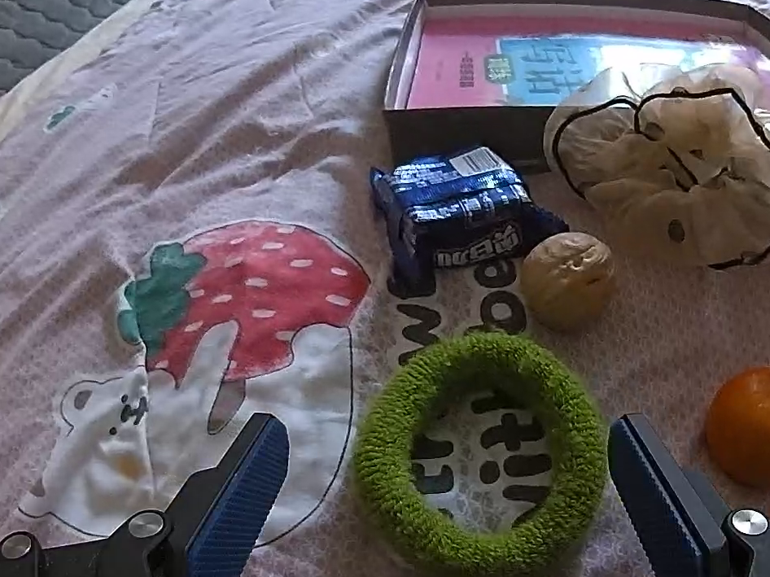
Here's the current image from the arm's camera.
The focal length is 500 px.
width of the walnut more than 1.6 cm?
Yes.

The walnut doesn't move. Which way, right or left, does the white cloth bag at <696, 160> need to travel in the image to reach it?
Left.

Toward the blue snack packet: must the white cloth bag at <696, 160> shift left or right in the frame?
Left.

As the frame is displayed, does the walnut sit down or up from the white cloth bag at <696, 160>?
Down.

